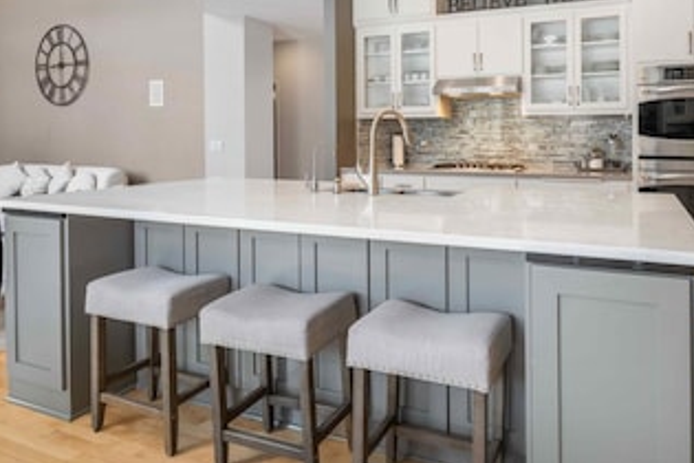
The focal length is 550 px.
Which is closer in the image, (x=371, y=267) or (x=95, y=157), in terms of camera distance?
(x=371, y=267)

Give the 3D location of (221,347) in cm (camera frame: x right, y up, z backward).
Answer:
(-39, -37, -199)

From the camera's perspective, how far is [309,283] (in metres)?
2.21

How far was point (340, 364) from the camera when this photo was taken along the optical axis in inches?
86.3

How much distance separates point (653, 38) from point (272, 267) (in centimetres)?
295

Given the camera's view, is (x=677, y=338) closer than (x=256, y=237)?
Yes

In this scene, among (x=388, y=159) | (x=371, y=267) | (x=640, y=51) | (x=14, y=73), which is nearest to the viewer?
(x=371, y=267)

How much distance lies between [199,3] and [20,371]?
15.5 feet

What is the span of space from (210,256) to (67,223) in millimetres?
559

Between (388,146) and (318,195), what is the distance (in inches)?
113

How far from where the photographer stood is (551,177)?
4.04 meters

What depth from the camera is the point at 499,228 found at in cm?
153

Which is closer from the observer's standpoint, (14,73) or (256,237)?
(256,237)

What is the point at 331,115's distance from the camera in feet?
15.6

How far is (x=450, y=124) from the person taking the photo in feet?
16.3

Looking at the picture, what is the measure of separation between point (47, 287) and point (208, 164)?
413 cm

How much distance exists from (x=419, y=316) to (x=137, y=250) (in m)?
1.51

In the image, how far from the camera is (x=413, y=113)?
474cm

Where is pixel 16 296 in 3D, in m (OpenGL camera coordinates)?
(-1.35, -0.25, -2.63)

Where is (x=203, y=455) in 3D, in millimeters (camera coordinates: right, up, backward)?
(-491, -797, -2240)

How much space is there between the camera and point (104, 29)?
7067 millimetres

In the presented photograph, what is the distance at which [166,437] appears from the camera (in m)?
2.24

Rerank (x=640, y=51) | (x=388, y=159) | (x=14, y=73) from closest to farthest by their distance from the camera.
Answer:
(x=640, y=51)
(x=388, y=159)
(x=14, y=73)
